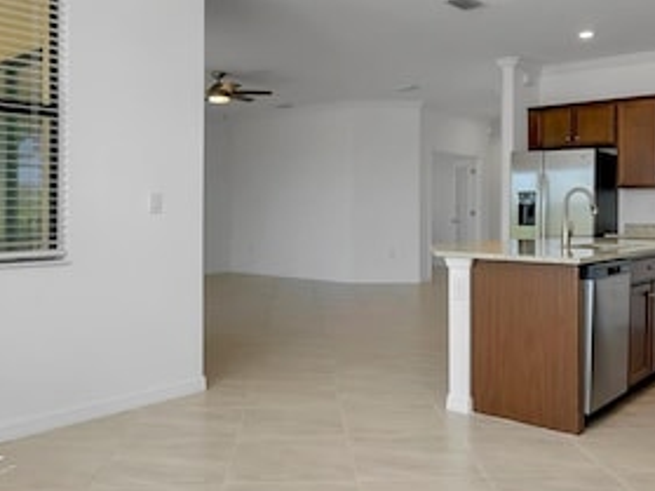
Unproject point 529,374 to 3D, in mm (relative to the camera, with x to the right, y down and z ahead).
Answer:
(1068, 675, 3622)

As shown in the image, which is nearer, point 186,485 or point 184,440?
point 186,485

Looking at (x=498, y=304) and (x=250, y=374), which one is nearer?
(x=498, y=304)

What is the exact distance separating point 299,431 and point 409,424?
23.2 inches

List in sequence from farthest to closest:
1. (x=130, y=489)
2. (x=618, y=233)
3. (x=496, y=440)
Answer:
(x=618, y=233) > (x=496, y=440) > (x=130, y=489)

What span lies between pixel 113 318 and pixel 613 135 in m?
5.27

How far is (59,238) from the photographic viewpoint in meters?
3.59

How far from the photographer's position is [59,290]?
359 cm

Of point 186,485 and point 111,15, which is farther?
point 111,15

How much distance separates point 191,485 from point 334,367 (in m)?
2.18

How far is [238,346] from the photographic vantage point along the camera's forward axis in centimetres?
575

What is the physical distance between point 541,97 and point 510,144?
0.90 meters

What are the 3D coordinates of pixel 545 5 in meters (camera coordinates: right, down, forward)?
(1.73, -1.89, 5.30)

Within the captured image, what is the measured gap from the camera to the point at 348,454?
323cm

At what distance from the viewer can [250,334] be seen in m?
6.28

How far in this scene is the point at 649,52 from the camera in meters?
6.73

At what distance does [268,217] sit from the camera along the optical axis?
36.8 feet

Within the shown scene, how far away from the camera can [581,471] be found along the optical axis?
9.83 feet

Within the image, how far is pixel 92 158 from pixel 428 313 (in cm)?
458

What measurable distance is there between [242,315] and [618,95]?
4.56m

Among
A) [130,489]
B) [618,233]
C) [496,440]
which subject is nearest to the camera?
[130,489]

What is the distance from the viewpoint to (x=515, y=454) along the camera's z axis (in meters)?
3.20

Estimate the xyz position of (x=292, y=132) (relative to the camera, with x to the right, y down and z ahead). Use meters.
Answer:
(-0.54, -1.79, 10.83)
